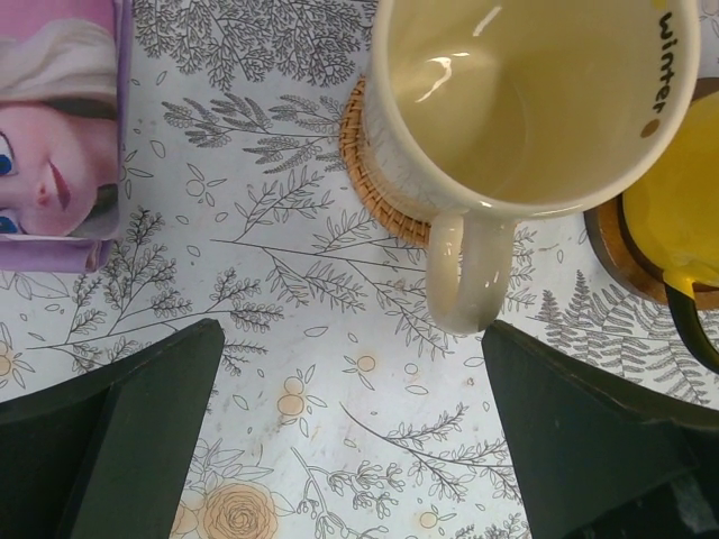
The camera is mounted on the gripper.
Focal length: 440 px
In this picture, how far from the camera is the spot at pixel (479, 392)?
Depth: 22 cm.
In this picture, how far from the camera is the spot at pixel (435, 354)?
Depth: 22 cm.
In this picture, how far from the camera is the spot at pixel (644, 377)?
Depth: 22 cm.
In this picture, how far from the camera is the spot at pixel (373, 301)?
Depth: 21 cm.
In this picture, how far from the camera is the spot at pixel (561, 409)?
Depth: 10 cm.
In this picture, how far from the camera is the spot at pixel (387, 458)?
Depth: 22 cm.
